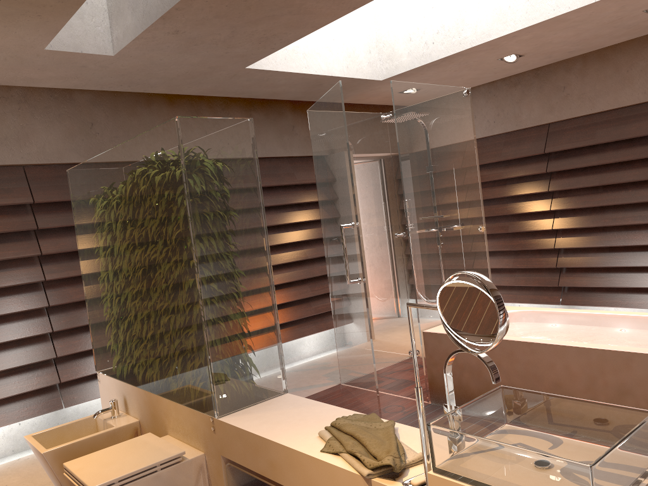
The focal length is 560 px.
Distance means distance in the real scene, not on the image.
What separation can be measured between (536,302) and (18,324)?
471 centimetres

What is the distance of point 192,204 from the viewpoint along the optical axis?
86.4 inches

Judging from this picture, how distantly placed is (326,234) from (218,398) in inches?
88.8

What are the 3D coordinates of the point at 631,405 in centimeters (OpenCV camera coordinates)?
(155, 82, 282)

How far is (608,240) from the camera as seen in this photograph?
518 centimetres

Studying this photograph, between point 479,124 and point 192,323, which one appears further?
point 479,124

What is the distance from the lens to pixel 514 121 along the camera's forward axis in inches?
228

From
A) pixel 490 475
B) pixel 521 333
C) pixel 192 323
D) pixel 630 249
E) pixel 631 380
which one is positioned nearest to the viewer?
pixel 490 475

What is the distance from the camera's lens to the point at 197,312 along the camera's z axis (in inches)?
88.2

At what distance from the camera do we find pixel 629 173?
16.3 feet

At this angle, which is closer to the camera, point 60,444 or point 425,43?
point 60,444

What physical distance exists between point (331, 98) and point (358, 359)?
1.81 metres

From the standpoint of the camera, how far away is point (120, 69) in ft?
12.3

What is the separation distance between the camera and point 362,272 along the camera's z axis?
3635 mm

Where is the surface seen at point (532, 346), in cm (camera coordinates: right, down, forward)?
(119, 59, 320)

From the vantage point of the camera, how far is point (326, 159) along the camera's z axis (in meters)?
4.07

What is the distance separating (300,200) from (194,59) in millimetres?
2137

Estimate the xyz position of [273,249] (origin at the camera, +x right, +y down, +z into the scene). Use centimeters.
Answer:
(-50, 6, 547)

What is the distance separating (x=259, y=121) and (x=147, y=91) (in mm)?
1267

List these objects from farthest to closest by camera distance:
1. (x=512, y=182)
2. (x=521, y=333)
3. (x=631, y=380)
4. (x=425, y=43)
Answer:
(x=512, y=182) > (x=425, y=43) > (x=521, y=333) > (x=631, y=380)

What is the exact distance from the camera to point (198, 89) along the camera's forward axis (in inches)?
179

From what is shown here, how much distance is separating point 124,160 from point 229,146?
2.02ft
